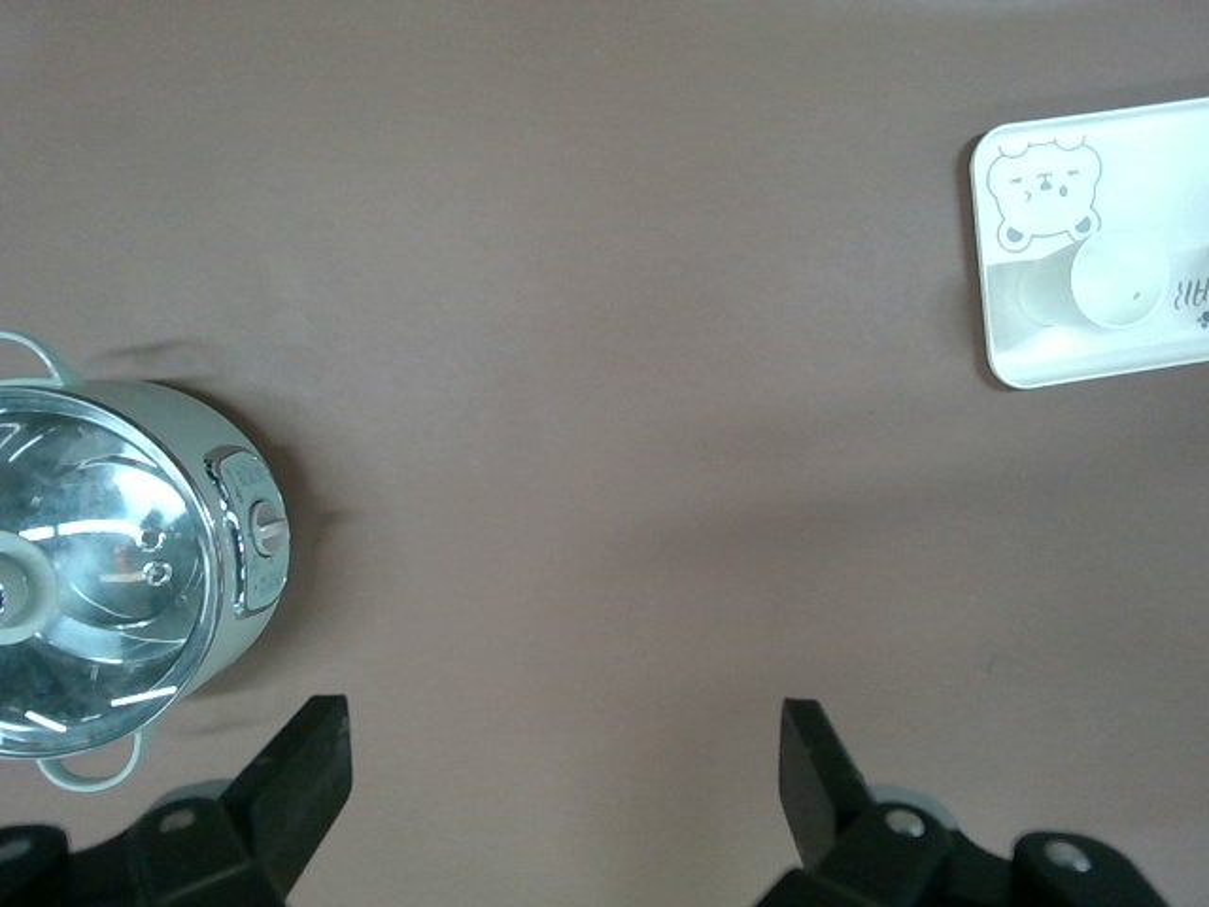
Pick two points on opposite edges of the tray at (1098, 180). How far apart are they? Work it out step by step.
Actual size: about 22.1 cm
Edge pixels: (1086, 116), (1112, 375)
Size in pixels = sqrt((1112 - 1086)^2 + (375 - 116)^2) = 260 px
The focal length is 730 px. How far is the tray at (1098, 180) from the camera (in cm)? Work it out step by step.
Depth = focal length * actual size / size in pixels = 730 * 22.1 / 260 = 62.1 cm
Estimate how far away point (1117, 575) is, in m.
0.660
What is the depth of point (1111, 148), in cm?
62.0
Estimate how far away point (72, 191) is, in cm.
56.9
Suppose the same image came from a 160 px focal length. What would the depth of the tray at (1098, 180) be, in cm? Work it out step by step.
Depth = focal length * actual size / size in pixels = 160 * 22.1 / 260 = 13.6 cm
